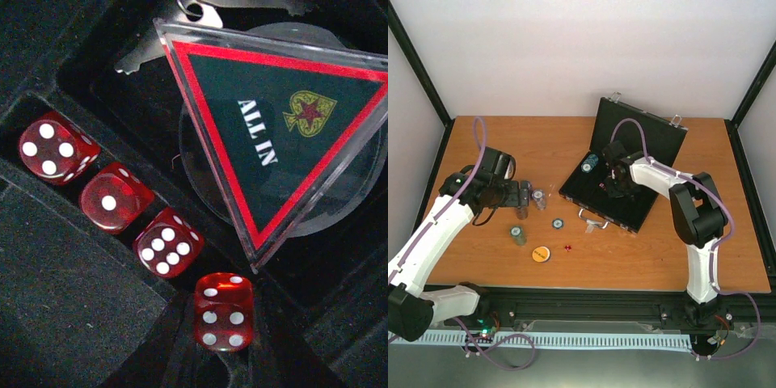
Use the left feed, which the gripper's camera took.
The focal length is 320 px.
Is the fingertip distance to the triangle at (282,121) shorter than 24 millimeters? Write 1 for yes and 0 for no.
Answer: 0
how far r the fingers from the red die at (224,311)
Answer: 0.8 inches in a straight line.
